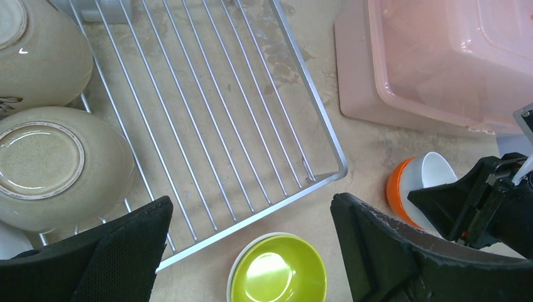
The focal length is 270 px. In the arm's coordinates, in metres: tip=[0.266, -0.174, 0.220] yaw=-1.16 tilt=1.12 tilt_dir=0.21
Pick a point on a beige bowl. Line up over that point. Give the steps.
Beige bowl: at (67, 163)
Going straight down, the gripper lands at: (198, 211)
Gap right in the picture ≈ -0.116 m
Gap up in the picture ≈ 0.030 m
Picture right, in the arm's axes = (cos(yaw), sin(yaw)) = (cos(-1.16), sin(-1.16)) = (0.399, -0.917)
Picture up, in the arm's axes = (-sin(yaw), cos(yaw)) = (0.917, 0.399)
Move = gap right × picture right + gap up × picture up = -0.116 × (0.399, -0.917) + 0.030 × (0.917, 0.399) = (-0.019, 0.118) m
Goal = tip + move = (0.266, -0.174) + (-0.019, 0.118) = (0.247, -0.056) m
Length of the move = √((-0.019)² + 0.118²) = 0.120 m
Lined up to begin with (within 0.02 m)? 0.120 ≥ 0.02, so no
